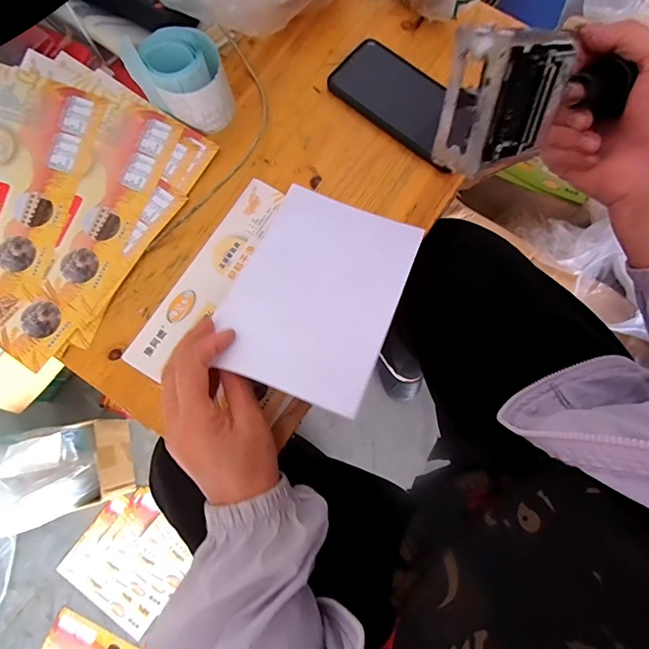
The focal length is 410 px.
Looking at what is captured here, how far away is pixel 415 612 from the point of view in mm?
233

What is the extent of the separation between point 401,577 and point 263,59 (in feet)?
1.728

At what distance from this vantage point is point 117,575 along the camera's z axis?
2.657 ft

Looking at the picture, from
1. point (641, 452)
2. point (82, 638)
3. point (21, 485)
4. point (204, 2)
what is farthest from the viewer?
point (82, 638)

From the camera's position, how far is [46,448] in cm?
73.8

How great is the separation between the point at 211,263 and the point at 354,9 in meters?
0.341

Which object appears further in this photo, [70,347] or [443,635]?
[70,347]

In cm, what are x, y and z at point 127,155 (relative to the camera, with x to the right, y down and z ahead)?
(-19.3, -16.6, 40.6)

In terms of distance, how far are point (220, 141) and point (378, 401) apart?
61.1 centimetres

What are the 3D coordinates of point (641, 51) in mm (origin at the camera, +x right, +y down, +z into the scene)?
(192, -165, 249)

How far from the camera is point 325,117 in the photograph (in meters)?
0.435

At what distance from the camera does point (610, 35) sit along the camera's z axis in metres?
0.260

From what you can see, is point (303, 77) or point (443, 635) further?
point (303, 77)

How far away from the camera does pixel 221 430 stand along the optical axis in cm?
27.7

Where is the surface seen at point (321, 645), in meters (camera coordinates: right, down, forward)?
(-0.002, 0.214, 0.277)

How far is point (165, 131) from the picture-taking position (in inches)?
16.28

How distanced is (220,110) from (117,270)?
0.183 m

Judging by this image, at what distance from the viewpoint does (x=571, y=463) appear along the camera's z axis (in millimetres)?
227

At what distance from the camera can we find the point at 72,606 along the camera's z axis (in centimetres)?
79.0

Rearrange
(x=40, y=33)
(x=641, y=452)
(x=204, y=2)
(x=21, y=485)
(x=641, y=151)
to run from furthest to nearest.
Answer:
(x=21, y=485) > (x=40, y=33) > (x=204, y=2) > (x=641, y=151) > (x=641, y=452)

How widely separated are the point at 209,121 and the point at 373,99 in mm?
169

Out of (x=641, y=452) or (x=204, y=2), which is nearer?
(x=641, y=452)

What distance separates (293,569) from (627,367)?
0.334 metres
